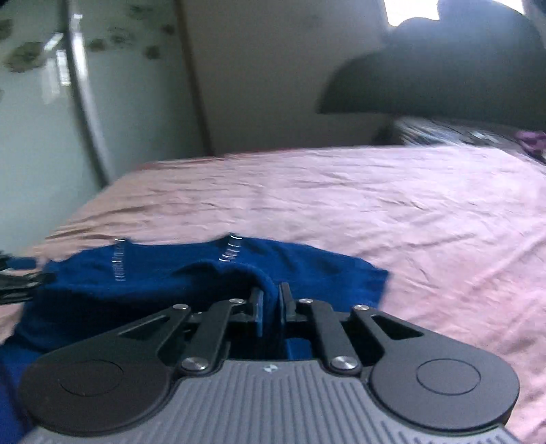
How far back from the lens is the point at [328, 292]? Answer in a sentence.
The estimated depth of the point at [328, 292] from the camera is 19.9cm.
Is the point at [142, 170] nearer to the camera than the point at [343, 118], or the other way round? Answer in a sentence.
Checking the point at [343, 118] against the point at [142, 170], the one with less depth is the point at [142, 170].
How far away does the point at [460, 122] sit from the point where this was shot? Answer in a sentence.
The range from the camera to the point at [460, 122] is 90.7cm.
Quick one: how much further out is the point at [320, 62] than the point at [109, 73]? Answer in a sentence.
Subtracting the depth of the point at [109, 73] from that of the point at [320, 62] gives 31.4cm.
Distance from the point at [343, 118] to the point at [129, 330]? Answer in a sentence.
Measured point to point, the point at [129, 330] and the point at [343, 118] are 142.5cm apart.
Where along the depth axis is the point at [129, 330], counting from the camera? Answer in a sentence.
The depth of the point at [129, 330] is 6.8cm.
